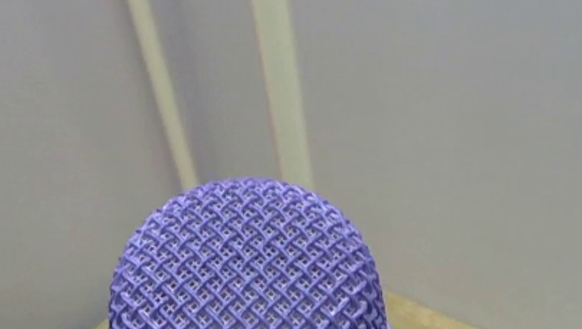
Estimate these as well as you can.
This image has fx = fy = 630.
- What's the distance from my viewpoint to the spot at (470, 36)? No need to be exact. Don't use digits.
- Five hundred seventy-seven millimetres
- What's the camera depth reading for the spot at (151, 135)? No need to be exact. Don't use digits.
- Eight hundred forty-two millimetres
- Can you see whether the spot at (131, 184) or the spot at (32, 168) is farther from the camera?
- The spot at (131, 184)
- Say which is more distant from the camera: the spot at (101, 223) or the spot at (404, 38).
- The spot at (101, 223)
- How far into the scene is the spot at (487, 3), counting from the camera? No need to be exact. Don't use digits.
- Five hundred fifty-three millimetres
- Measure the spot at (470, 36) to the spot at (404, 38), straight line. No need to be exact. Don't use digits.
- Sixty-eight millimetres
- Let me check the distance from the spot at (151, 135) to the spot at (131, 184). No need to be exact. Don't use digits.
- Seventy-one millimetres
